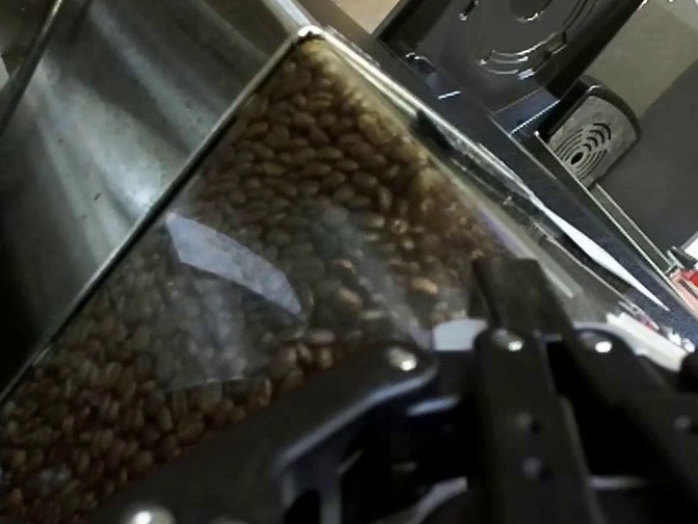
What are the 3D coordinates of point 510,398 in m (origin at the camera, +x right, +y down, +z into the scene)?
(0.022, 0.018, 0.103)

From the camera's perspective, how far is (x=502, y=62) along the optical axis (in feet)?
2.312

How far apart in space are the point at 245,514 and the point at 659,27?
32.72 inches

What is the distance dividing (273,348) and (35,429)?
11.8cm

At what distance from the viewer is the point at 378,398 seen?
0.368 feet

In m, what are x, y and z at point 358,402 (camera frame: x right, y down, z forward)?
(0.001, 0.020, 0.110)

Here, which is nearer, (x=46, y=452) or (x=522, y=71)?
(x=46, y=452)

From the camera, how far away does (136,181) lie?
0.291 meters

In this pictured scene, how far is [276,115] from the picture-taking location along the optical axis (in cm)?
25.5

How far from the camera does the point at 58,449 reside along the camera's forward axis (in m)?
0.280

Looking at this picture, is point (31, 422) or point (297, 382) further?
point (31, 422)

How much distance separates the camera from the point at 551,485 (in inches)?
3.31

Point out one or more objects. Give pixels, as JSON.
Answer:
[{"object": "clear hopper", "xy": [234, 263]}]

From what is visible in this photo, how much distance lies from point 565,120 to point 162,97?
0.589 meters

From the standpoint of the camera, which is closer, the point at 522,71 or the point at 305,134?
the point at 305,134

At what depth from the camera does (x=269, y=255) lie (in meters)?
0.241

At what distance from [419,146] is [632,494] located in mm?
141

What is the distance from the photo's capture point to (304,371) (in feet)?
0.730
